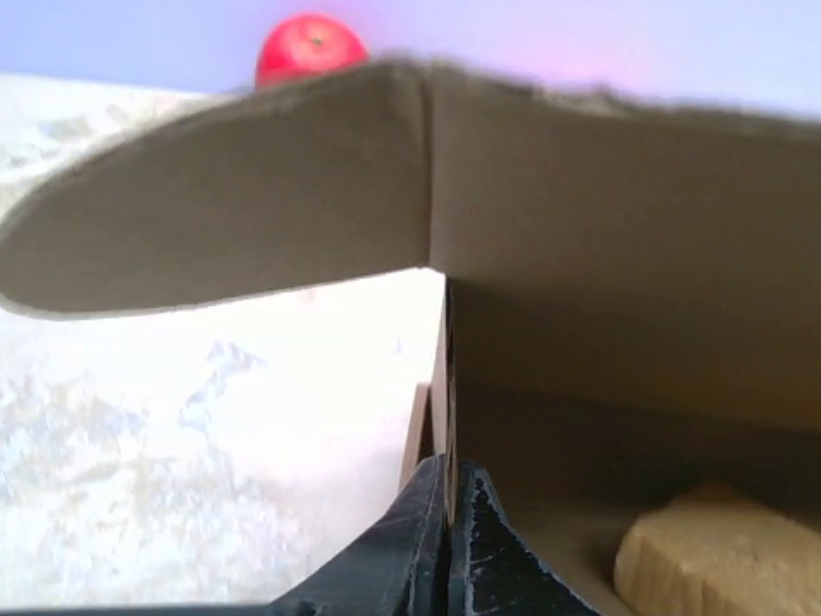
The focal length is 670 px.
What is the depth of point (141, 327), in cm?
33.5
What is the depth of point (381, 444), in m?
0.315
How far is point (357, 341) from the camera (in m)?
0.352
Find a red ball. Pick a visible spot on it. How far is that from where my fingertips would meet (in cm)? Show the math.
Where the fingertips would meet: pixel (457, 484), depth ≈ 14.8 cm
Red ball: pixel (305, 45), depth ≈ 40.7 cm
Forward = object depth - fingertip depth = 40.7 - 14.8 = 25.9 cm
Right of the fingertips ≈ -10.8 cm
Down from the fingertips ≈ -22.5 cm
Total distance = √(forward² + right² + down²) = √(25.9² + (-10.8)² + (-22.5)²) = 36.0 cm
